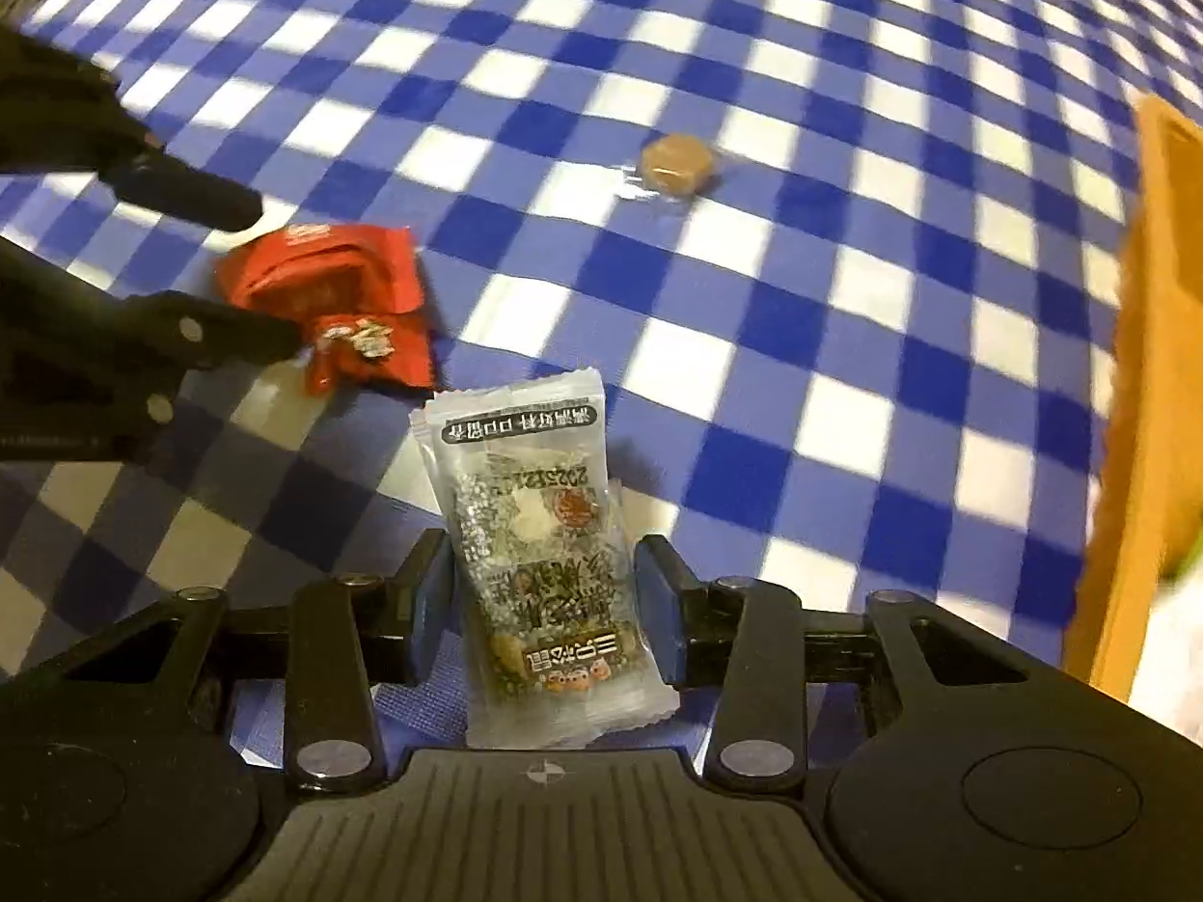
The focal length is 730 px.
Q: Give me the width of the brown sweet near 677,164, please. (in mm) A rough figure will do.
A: 25 millimetres.
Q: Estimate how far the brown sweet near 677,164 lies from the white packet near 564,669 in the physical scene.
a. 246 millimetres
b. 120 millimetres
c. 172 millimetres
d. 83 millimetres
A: c.
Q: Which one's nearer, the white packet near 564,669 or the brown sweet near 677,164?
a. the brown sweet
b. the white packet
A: b.
